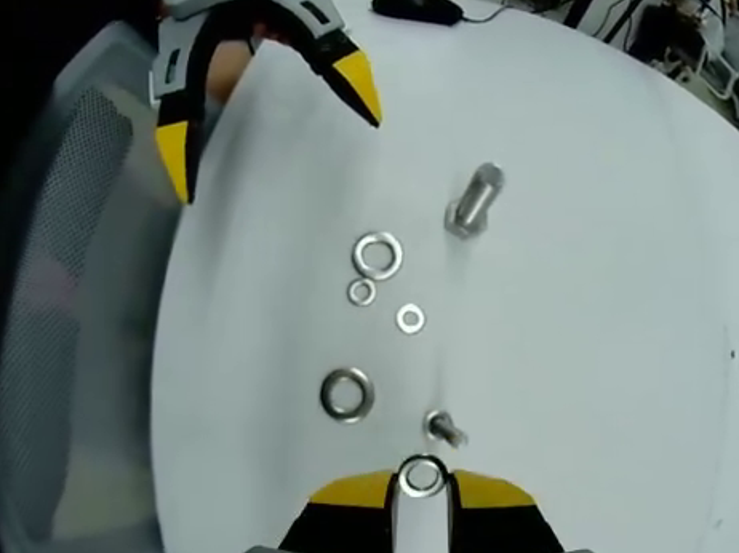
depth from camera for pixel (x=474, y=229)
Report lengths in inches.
9.3 inches
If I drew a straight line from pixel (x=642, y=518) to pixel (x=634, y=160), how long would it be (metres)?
0.375 metres
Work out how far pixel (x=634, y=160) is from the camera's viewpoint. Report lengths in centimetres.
27.7 centimetres
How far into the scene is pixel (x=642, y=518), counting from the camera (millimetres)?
172 millimetres
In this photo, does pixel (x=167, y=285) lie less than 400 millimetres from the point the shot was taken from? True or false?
True
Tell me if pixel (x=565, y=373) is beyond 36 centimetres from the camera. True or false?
False
